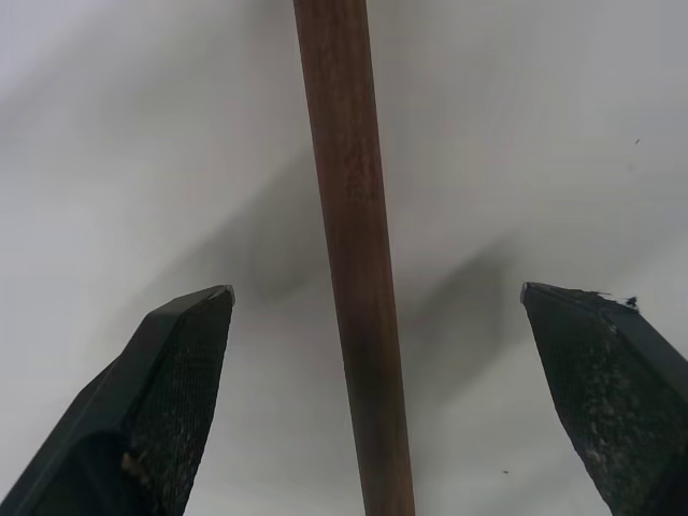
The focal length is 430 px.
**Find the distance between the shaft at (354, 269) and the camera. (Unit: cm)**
9.1 cm

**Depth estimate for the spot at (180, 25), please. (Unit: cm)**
10.6 cm

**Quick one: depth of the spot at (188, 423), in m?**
0.073 m

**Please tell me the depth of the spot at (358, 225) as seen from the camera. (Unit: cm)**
8.8 cm

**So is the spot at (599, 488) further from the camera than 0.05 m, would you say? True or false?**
true

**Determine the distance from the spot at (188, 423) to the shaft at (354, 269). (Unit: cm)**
4.3 cm

